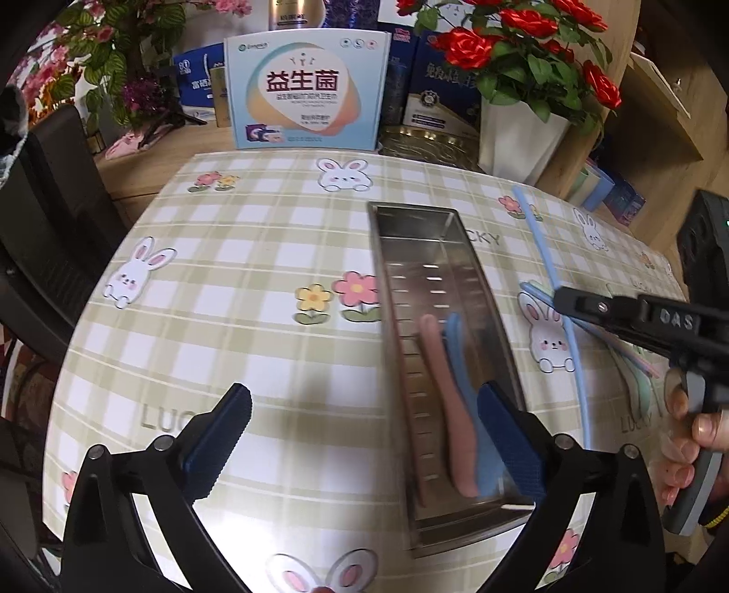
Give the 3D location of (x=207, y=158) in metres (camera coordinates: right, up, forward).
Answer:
(-0.262, 0.245, 0.375)

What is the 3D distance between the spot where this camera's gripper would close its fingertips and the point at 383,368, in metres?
0.083

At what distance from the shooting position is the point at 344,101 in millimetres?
384

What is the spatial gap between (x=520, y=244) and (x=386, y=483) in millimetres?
318

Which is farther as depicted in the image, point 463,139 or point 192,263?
point 463,139

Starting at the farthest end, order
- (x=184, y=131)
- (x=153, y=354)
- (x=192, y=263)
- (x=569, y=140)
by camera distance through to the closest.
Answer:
(x=184, y=131) → (x=569, y=140) → (x=192, y=263) → (x=153, y=354)

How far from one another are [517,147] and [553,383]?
380 mm

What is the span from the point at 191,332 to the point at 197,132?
59.5 centimetres

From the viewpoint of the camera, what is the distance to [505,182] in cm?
40.6

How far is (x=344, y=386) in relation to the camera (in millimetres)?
200

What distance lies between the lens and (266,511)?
141 mm

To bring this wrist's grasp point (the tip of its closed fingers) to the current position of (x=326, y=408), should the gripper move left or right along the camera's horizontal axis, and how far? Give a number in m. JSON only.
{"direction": "left", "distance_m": 0.025}

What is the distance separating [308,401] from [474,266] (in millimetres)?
176

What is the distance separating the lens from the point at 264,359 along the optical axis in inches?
8.02

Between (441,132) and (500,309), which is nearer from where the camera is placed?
(500,309)

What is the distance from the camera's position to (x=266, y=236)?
0.277 meters

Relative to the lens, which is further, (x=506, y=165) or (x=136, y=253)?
(x=506, y=165)

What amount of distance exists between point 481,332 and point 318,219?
0.205 meters

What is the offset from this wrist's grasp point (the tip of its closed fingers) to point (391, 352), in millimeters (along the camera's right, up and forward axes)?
(19, 3, 48)

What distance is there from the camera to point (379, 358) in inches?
8.46

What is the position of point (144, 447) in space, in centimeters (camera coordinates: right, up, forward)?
(-16.9, -11.2, 14.6)

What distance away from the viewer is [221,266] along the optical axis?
0.250 m

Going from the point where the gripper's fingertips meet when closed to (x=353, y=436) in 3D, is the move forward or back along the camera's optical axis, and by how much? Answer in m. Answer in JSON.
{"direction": "forward", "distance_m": 0.049}

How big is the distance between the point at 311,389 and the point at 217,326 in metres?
0.097

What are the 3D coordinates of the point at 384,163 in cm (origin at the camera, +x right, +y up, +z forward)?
(3.3, 21.4, 39.1)

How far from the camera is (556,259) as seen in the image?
1.040 feet

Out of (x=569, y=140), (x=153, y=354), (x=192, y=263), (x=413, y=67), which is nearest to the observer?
(x=153, y=354)
